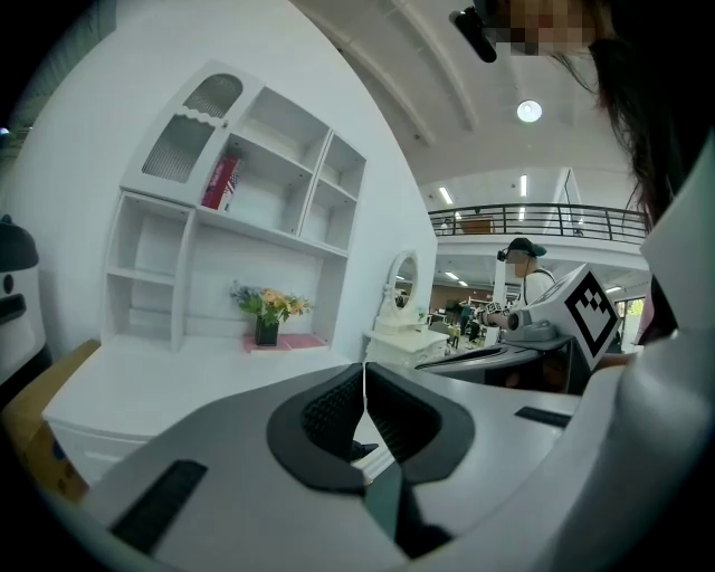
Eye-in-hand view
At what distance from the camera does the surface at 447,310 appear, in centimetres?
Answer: 632.3
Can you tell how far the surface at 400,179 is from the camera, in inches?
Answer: 63.7
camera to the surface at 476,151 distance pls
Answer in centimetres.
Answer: 360.3
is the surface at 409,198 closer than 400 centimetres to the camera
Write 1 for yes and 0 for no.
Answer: 1
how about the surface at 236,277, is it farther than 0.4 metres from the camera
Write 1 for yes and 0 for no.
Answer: 1
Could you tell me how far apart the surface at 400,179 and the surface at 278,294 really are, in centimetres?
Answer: 170.7
